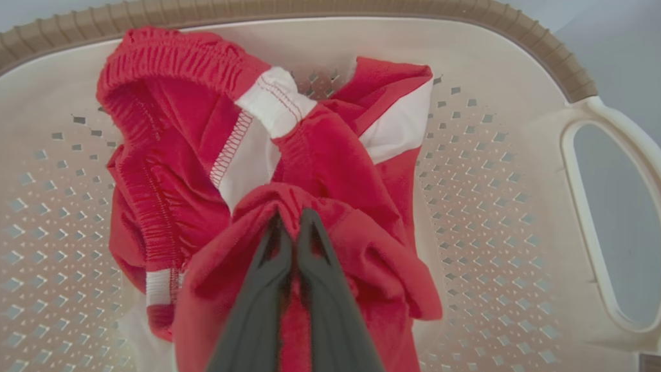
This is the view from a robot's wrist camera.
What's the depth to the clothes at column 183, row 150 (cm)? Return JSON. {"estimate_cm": 16.3}
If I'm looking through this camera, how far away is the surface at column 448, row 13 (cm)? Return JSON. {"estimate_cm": 15.8}
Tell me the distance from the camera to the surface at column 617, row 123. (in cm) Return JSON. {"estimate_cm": 15.1}
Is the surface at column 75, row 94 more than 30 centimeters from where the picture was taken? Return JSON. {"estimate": false}
